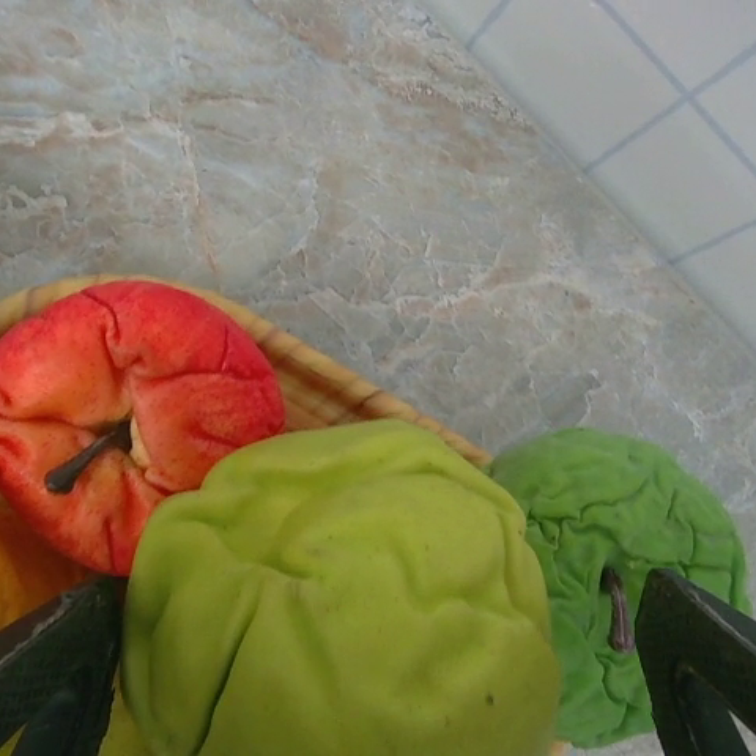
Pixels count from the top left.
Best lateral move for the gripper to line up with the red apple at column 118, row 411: left.
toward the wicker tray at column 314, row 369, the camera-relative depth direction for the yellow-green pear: farther
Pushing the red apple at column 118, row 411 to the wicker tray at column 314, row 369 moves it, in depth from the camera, farther
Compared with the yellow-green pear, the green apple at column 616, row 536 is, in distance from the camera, farther.
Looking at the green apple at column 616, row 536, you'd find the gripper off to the left in this shot.
